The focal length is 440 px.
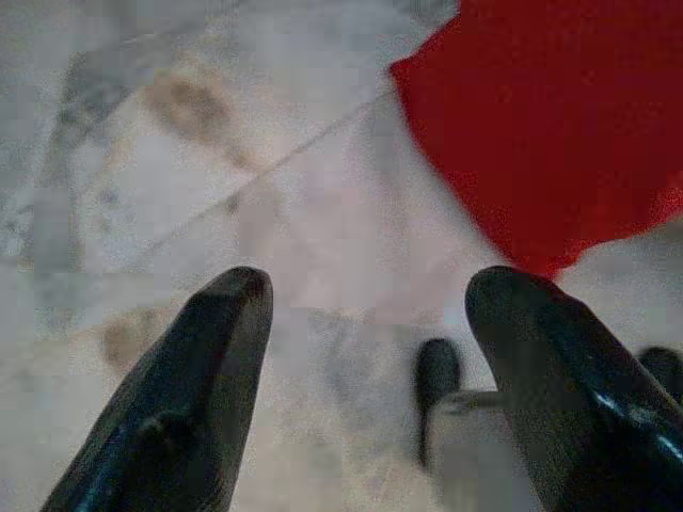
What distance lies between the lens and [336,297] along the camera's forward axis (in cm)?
65.6

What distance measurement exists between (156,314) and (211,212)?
191 millimetres

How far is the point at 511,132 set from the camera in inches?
18.69

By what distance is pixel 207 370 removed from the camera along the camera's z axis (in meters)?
0.061

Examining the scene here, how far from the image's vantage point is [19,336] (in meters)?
0.762

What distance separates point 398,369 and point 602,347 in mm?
586

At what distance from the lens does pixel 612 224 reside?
440mm

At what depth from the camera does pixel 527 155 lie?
47.0 cm

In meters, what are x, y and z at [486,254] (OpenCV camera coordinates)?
(0.212, -0.002, 0.623)

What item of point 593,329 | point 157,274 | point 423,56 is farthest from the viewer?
point 157,274

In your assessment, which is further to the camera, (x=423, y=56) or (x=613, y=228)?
(x=423, y=56)

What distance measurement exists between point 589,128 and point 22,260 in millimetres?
894

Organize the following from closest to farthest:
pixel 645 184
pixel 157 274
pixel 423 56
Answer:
pixel 645 184, pixel 423 56, pixel 157 274

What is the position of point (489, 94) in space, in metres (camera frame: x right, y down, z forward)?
(0.168, -0.182, 0.481)

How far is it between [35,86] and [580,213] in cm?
96.6

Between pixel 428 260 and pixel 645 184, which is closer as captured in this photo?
pixel 645 184

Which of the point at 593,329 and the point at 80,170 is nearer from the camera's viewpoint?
the point at 593,329

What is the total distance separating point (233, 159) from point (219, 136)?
0.050 meters

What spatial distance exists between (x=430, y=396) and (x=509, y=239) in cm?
23.9

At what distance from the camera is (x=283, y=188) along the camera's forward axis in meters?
0.685

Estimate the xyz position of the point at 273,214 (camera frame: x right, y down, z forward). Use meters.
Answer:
(-0.107, -0.065, 0.684)

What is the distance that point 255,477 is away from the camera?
2.119ft

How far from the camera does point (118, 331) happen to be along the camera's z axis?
0.719 meters
